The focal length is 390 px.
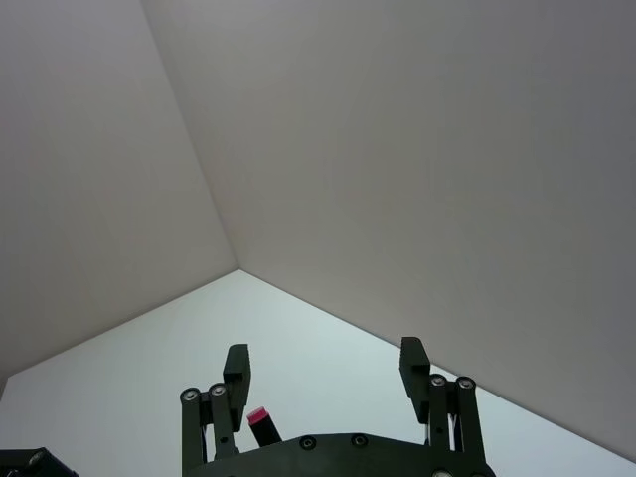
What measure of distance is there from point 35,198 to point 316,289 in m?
0.54

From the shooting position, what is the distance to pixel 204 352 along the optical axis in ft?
2.05

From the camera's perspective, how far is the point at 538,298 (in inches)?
12.13

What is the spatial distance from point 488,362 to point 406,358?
28.0cm

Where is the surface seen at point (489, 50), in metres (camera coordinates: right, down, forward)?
(0.114, -0.125, 0.256)

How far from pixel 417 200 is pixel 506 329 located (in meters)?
0.14

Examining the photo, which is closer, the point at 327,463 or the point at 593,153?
the point at 327,463

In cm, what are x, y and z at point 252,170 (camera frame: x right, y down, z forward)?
(-10.3, -11.2, 64.1)

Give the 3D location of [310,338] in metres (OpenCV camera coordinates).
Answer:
(-0.008, 0.145, 0.572)

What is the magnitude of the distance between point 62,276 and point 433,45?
77.1 centimetres

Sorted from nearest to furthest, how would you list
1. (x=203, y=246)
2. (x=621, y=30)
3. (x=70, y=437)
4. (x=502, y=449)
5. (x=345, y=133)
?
1. (x=621, y=30)
2. (x=502, y=449)
3. (x=345, y=133)
4. (x=70, y=437)
5. (x=203, y=246)

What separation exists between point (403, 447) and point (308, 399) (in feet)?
1.28

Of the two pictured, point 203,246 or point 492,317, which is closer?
point 492,317

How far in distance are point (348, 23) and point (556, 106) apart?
0.633ft

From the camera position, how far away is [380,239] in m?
0.44

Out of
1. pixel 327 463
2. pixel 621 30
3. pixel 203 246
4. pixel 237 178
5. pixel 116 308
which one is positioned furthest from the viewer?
pixel 203 246

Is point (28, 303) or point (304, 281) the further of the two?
point (28, 303)

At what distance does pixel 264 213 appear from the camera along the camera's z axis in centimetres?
67.9

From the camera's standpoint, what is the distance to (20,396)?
0.69 metres

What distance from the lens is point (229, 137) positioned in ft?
2.17

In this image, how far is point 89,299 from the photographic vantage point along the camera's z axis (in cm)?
78.5

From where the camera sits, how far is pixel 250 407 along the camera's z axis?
478 mm

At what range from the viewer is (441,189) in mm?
339
